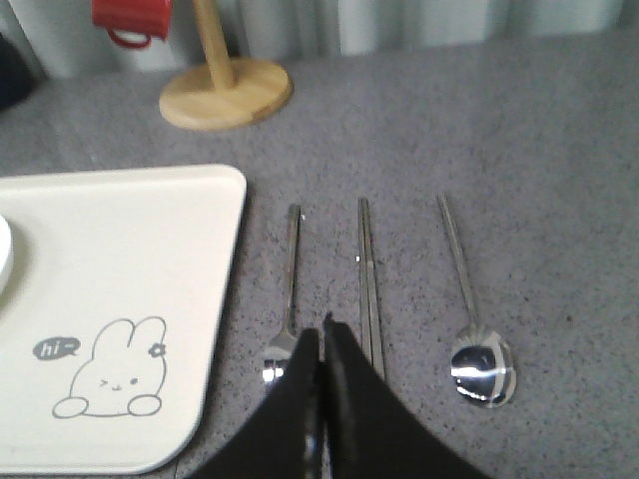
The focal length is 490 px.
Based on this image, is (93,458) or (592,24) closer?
(93,458)

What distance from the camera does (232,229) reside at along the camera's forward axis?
1.252 feet

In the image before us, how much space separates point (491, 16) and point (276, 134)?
29.8 centimetres

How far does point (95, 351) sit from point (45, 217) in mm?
163

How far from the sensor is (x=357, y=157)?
451mm

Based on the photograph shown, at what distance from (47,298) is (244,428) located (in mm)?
347

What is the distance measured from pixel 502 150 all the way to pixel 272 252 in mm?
225

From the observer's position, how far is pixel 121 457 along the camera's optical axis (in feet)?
0.894

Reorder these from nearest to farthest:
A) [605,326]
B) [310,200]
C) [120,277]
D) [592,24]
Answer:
[605,326], [120,277], [310,200], [592,24]

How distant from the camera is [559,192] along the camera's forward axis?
1.290ft

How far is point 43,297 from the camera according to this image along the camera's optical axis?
0.367 m

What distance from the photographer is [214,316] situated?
32.3 centimetres

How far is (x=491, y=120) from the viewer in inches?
18.50

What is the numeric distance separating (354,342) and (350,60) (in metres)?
0.536

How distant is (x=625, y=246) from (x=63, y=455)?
1.260 feet

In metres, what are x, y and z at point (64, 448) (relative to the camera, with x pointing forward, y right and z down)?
(0.283, -0.144, 0.126)

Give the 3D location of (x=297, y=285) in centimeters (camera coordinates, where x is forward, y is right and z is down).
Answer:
(35.3, -1.4, 4.2)

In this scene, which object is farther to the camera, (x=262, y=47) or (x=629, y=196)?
(x=262, y=47)

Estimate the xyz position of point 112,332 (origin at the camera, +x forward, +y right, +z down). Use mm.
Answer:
(338, -139, 72)

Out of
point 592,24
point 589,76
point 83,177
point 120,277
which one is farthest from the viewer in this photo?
point 592,24

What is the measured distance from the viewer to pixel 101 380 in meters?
0.313

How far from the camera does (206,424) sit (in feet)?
0.939

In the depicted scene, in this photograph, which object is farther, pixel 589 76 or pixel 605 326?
pixel 589 76
